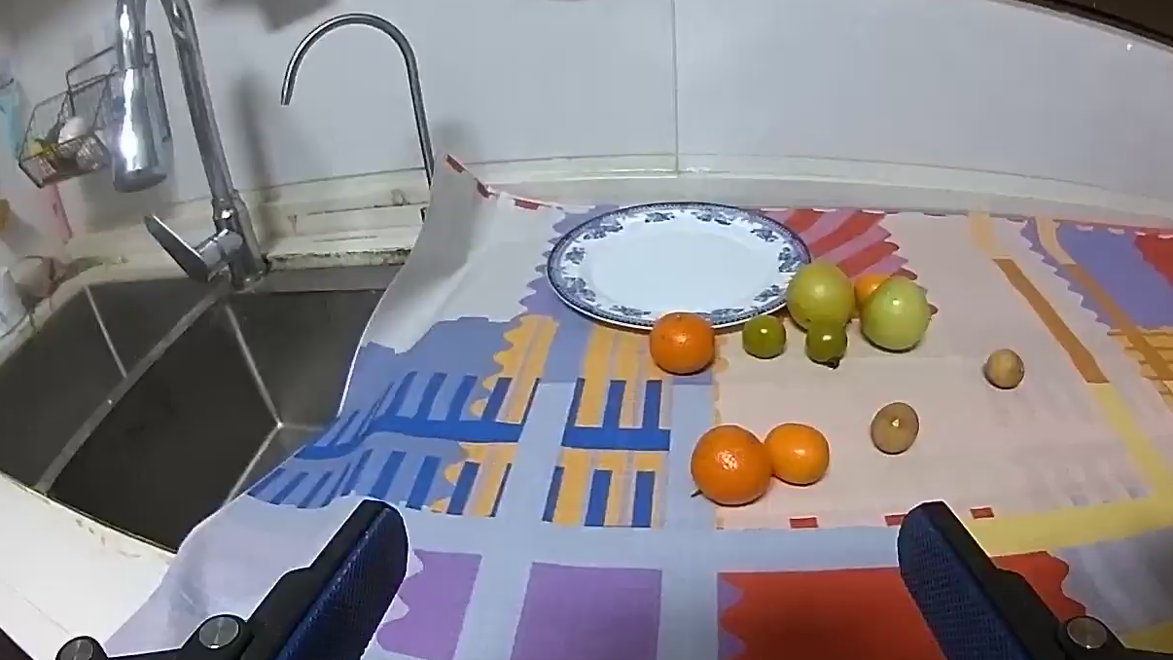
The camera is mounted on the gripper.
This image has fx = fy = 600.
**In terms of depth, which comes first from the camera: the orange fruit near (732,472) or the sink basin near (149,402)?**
the orange fruit

